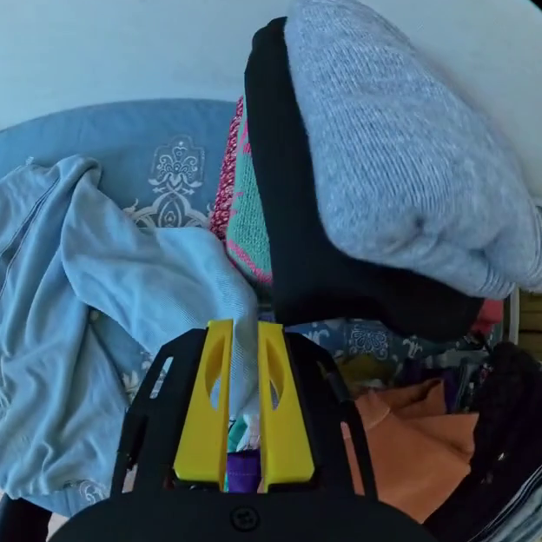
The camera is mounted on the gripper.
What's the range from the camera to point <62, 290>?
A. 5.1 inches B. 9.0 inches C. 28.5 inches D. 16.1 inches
D. 16.1 inches

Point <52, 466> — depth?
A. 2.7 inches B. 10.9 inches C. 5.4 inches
B. 10.9 inches

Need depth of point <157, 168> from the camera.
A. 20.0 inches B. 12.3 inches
A. 20.0 inches

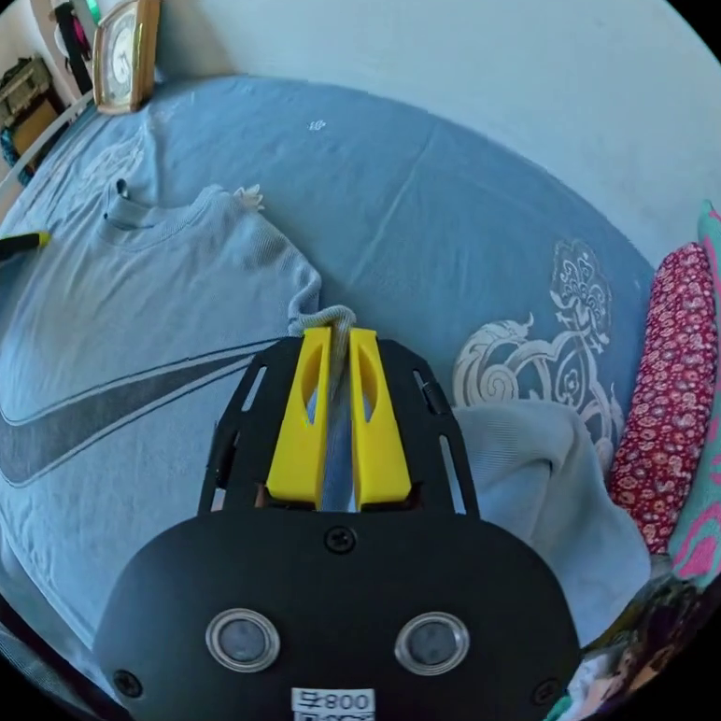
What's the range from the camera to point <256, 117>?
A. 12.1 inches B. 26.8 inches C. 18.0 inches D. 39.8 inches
A. 12.1 inches

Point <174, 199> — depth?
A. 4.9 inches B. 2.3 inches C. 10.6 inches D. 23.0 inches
C. 10.6 inches

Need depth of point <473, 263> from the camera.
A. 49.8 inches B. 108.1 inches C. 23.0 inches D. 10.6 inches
D. 10.6 inches

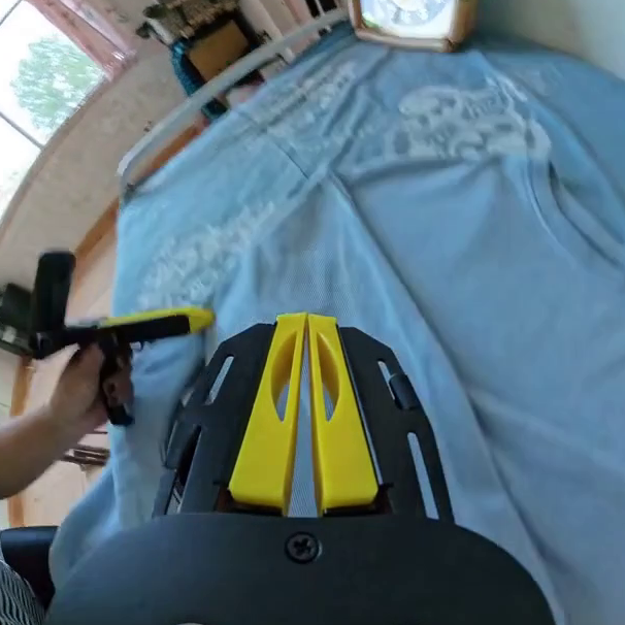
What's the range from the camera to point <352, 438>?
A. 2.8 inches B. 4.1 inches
A. 2.8 inches

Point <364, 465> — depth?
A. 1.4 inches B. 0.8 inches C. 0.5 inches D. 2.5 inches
D. 2.5 inches

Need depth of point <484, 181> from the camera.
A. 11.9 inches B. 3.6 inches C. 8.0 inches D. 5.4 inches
A. 11.9 inches

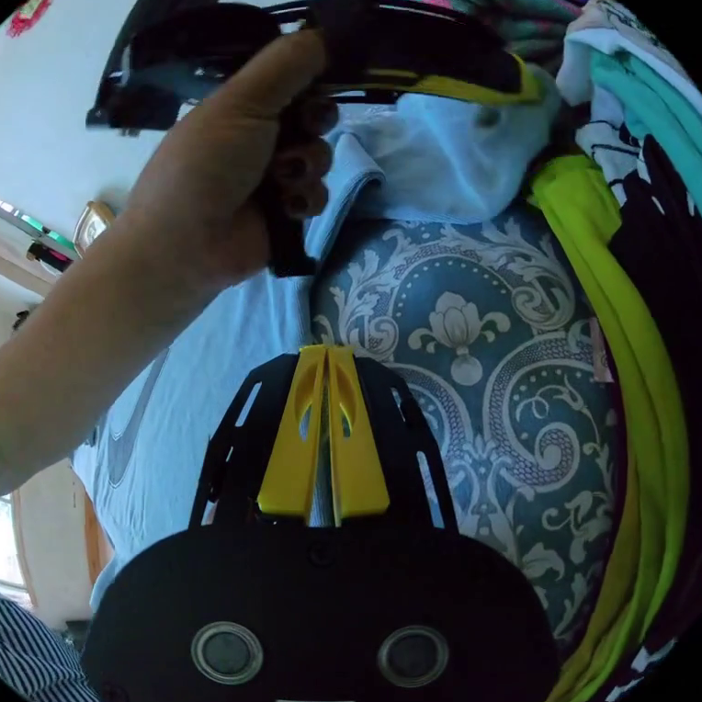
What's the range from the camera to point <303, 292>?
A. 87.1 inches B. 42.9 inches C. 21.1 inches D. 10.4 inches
D. 10.4 inches

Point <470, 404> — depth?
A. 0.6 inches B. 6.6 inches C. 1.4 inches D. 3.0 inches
B. 6.6 inches

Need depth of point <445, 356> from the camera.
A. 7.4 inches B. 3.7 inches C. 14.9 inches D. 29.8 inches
A. 7.4 inches

